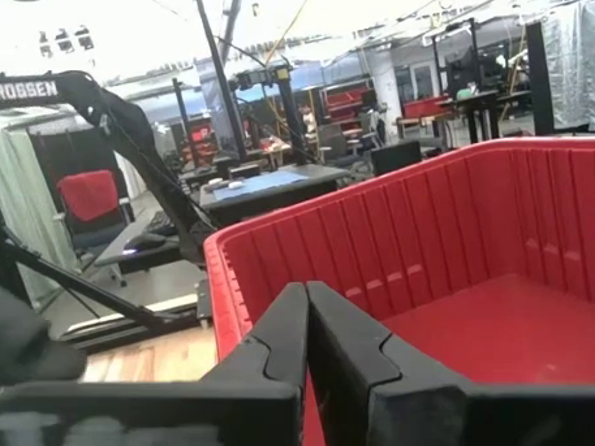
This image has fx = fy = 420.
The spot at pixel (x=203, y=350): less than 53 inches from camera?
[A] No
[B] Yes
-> [B] Yes
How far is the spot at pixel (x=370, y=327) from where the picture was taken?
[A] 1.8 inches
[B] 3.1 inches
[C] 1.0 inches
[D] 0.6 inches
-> [B] 3.1 inches
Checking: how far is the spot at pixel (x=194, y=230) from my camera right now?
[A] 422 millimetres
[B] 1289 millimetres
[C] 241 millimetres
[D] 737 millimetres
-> [D] 737 millimetres
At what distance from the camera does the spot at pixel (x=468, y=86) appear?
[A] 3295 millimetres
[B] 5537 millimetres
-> [B] 5537 millimetres
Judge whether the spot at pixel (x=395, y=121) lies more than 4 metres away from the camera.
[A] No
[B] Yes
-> [B] Yes
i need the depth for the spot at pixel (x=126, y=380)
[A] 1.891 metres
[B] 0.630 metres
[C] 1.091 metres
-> [B] 0.630 metres
